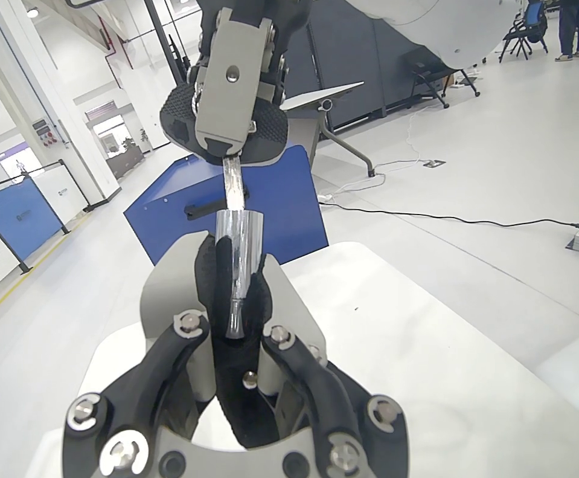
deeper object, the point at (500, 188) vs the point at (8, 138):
point at (8, 138)
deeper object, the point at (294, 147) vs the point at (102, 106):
point at (102, 106)
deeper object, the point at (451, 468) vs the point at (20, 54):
point at (20, 54)
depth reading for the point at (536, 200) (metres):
1.70
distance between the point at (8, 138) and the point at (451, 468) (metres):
6.92
